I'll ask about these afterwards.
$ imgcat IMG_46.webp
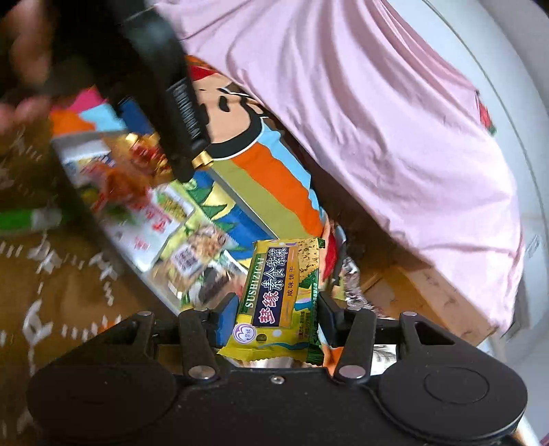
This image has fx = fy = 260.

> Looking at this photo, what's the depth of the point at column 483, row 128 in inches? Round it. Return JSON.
{"answer_in": 21}
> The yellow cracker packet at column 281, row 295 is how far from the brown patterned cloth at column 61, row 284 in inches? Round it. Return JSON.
{"answer_in": 7}
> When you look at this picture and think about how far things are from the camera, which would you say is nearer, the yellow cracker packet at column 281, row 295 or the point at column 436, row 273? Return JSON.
{"answer": "yellow cracker packet at column 281, row 295"}
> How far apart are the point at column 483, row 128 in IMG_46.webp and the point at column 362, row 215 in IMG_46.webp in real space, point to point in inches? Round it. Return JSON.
{"answer_in": 21}
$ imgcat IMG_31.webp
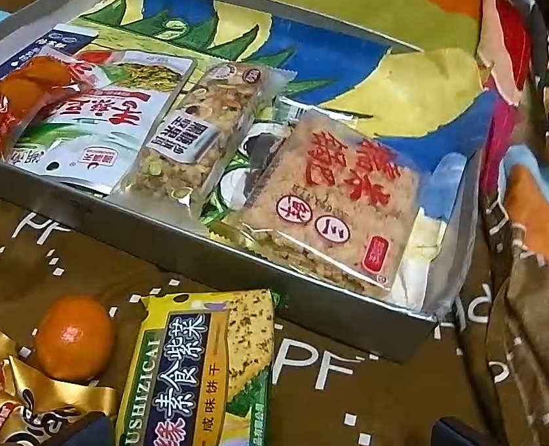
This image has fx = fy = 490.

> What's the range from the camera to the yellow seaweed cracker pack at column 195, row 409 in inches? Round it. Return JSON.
{"answer_in": 6}
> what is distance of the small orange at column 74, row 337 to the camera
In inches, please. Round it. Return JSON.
{"answer_in": 6}
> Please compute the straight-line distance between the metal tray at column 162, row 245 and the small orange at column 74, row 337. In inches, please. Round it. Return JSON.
{"answer_in": 2}
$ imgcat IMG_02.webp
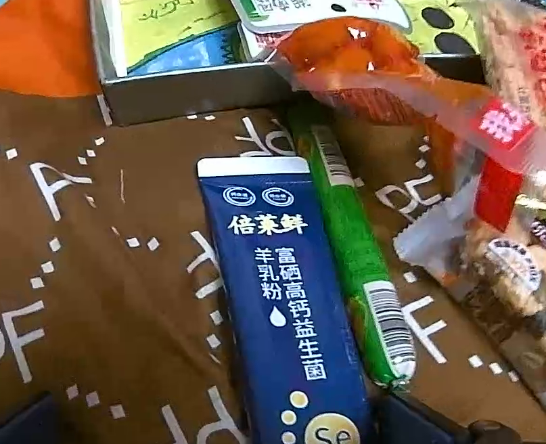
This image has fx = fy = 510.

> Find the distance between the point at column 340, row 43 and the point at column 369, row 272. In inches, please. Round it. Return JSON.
{"answer_in": 3}
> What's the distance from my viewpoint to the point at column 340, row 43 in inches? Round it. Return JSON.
{"answer_in": 7}
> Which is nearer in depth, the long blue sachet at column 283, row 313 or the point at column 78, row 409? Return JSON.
{"answer": "point at column 78, row 409"}
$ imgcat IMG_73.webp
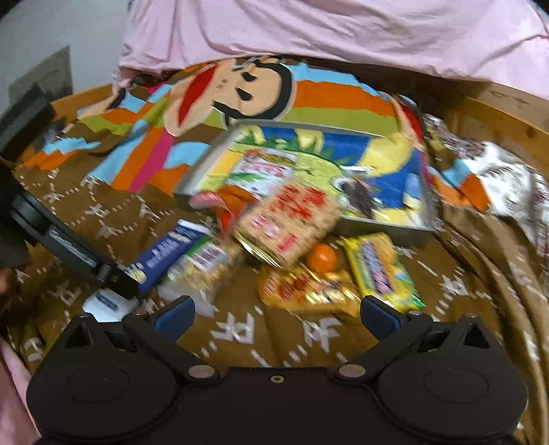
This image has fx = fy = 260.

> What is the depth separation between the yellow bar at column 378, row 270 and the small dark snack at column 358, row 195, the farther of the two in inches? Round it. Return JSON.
{"answer_in": 4}
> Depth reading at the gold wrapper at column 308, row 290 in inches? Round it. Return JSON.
{"answer_in": 9}
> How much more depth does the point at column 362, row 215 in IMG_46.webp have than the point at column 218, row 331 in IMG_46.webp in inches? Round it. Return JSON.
{"answer_in": 32}
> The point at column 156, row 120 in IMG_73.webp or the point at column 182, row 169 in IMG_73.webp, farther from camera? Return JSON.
{"answer": "point at column 156, row 120 in IMG_73.webp"}
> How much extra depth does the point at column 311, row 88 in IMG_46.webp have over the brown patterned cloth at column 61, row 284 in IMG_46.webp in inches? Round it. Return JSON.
{"answer_in": 19}
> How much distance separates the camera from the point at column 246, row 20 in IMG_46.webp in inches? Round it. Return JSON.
{"answer_in": 25}
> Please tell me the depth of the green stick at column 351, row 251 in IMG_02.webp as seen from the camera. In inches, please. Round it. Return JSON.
{"answer_in": 7}
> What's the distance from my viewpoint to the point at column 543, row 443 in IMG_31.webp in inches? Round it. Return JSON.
{"answer_in": 5}
